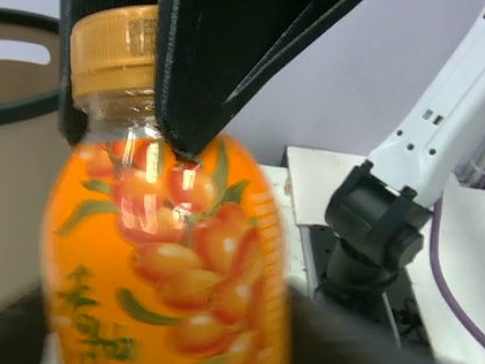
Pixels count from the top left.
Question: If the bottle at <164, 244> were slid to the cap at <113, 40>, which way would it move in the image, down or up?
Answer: Up.

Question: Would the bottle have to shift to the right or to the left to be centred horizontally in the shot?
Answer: Right.

